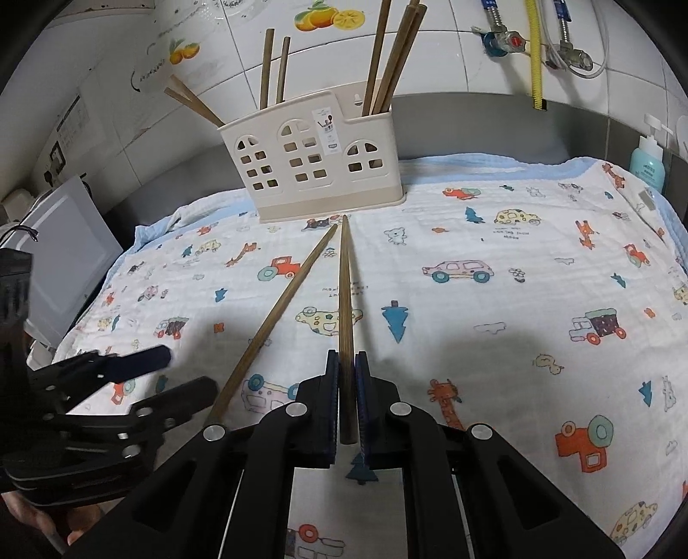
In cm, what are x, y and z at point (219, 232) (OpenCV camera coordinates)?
(-18.5, -8.9, 35.7)

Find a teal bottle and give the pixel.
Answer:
(647,161)

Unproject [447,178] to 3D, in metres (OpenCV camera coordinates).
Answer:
(0.140, -0.152, 0.311)

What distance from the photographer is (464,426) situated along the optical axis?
11.7 cm

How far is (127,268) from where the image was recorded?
0.397 m

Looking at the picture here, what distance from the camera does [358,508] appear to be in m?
0.100

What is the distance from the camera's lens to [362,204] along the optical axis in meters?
0.293

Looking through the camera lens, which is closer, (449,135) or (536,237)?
(536,237)

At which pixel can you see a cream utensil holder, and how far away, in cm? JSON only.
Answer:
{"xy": [318, 159], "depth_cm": 25.8}

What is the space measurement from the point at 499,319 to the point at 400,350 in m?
0.072

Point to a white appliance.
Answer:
(65, 258)

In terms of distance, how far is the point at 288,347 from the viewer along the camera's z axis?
0.602 feet

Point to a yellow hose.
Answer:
(535, 52)

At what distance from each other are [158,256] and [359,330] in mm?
400

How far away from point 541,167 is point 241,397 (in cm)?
49.2

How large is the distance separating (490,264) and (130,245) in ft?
2.480

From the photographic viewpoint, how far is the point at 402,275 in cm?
20.5

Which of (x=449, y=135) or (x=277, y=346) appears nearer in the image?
(x=277, y=346)

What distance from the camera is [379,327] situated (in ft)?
0.578

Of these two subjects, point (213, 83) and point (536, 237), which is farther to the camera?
point (213, 83)

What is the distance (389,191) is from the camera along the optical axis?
0.279 meters
